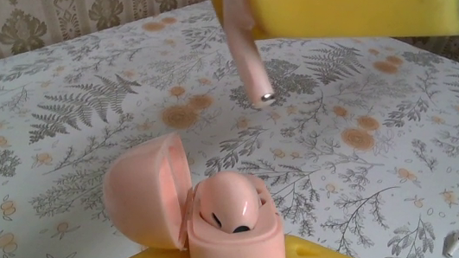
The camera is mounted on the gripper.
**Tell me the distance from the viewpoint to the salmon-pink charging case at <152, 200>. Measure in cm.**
Depth: 6.2 centimeters.

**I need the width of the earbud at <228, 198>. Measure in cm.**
Just about 1.3 centimeters.

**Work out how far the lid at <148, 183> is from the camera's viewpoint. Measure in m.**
0.063 meters, roughly.

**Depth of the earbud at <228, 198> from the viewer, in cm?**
Estimated at 6.7 centimeters.

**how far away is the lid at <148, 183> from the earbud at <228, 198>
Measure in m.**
Close to 0.016 meters.

